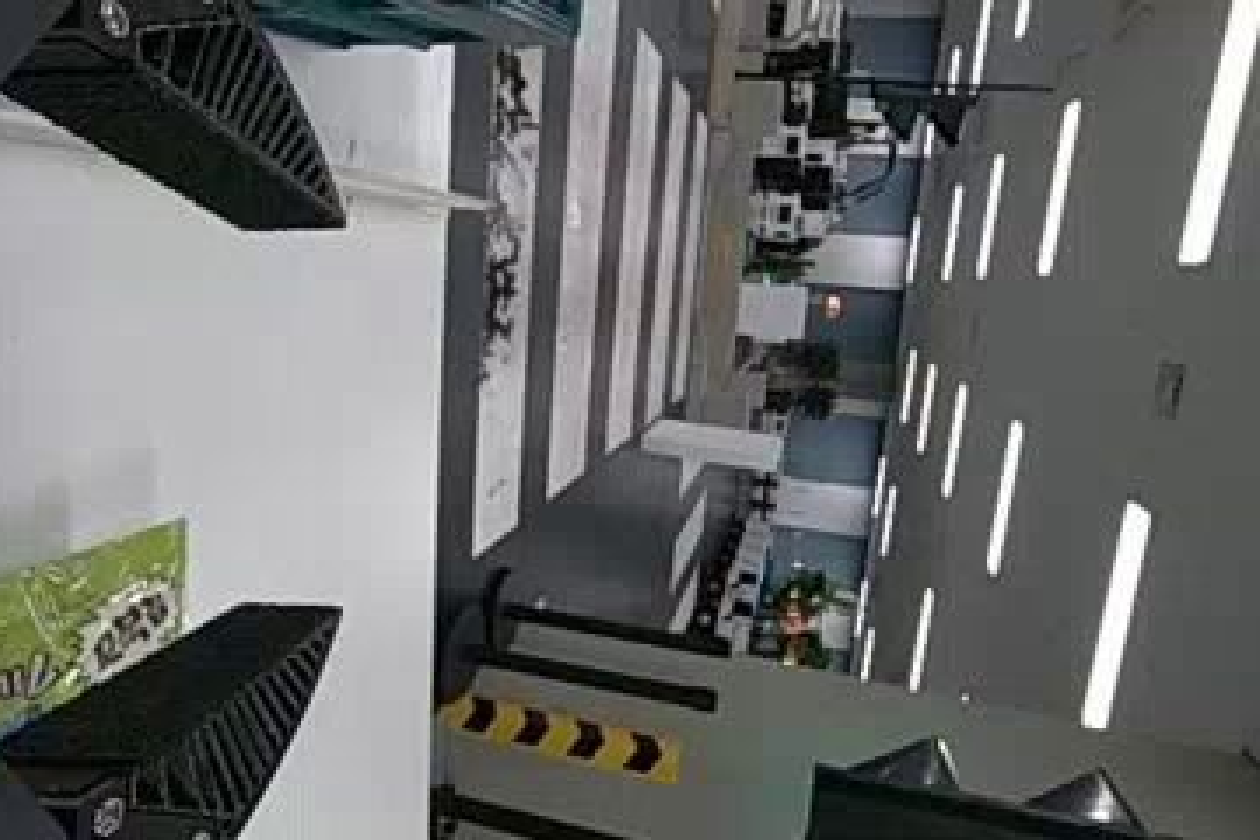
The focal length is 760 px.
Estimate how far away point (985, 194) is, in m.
8.284
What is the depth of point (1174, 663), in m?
3.149
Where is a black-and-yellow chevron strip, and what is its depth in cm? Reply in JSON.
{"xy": [621, 750], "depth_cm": 241.5}
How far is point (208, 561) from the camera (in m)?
0.426
